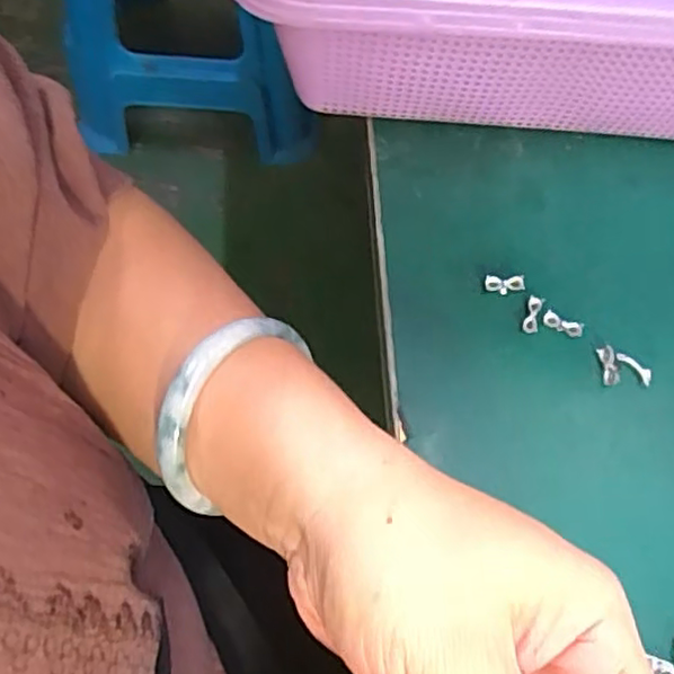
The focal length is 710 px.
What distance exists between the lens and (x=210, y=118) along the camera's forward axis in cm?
117.1

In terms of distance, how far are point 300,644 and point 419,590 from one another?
0.798 ft

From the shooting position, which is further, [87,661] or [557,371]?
[557,371]

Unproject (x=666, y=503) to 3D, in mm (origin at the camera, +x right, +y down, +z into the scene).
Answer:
(115, 58, 248)

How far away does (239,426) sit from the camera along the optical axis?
20.6cm

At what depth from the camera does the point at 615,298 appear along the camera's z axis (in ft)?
0.950

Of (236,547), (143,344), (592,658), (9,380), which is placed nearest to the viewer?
(592,658)

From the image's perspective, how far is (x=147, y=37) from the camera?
1.347 metres

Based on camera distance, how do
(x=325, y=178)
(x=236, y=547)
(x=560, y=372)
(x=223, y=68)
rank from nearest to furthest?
(x=560, y=372) → (x=236, y=547) → (x=223, y=68) → (x=325, y=178)

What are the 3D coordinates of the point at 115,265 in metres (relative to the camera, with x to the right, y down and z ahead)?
(-0.079, -0.026, 0.255)

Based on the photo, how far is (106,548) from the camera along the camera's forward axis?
0.206 meters

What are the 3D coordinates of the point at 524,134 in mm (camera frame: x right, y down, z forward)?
(85, -91, 321)

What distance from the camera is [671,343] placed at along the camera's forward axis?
0.279 m

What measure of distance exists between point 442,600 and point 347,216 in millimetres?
1167

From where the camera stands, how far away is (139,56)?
104.9 cm

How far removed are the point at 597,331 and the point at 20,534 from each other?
0.697 ft

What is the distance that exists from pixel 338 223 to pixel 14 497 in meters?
1.156

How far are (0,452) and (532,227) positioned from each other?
22.0cm

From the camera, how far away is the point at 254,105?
1128mm

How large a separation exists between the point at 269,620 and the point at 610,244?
0.840 feet

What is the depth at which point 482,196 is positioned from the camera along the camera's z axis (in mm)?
306

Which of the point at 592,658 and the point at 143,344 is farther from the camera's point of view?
the point at 143,344

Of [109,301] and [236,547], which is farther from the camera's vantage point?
[236,547]
